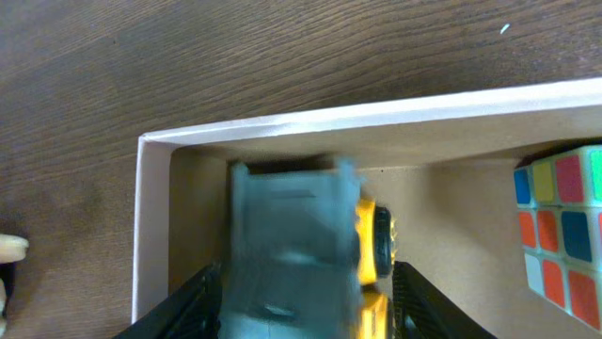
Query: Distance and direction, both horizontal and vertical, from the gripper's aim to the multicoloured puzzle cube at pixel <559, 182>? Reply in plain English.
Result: Relative to where the gripper currently aims, the multicoloured puzzle cube at pixel <559, 182> lies 9.2 centimetres right and 2.2 centimetres up.
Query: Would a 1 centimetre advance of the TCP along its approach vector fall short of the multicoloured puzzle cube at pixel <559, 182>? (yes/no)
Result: Yes.
